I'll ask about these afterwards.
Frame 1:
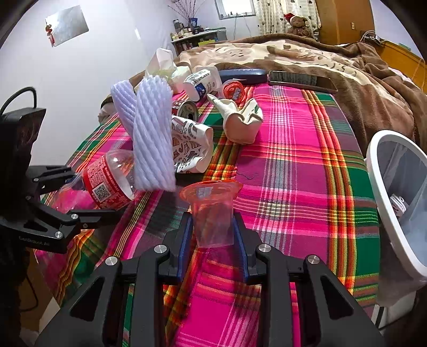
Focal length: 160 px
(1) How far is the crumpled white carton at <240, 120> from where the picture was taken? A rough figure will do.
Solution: approx. 6 inches
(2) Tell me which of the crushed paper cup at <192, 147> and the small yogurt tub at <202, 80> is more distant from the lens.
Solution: the small yogurt tub
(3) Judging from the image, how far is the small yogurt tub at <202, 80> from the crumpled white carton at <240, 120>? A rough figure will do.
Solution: approx. 7 inches
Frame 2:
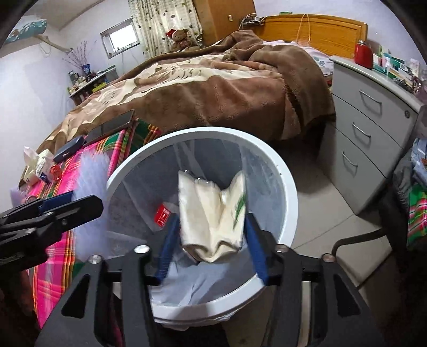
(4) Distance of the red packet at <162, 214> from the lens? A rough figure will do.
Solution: approx. 9 inches
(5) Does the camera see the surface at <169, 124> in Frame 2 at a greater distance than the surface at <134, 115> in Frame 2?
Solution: yes
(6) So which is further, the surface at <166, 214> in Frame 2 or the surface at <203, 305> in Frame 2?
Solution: the surface at <166, 214> in Frame 2
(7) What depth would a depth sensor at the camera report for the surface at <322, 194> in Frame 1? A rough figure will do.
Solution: approx. 5 inches
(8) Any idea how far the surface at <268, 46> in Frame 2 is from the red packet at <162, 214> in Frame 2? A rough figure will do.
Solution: approx. 35 inches
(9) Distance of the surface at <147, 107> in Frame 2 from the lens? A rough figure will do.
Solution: approx. 20 inches
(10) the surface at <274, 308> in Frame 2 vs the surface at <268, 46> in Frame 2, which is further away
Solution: the surface at <268, 46> in Frame 2
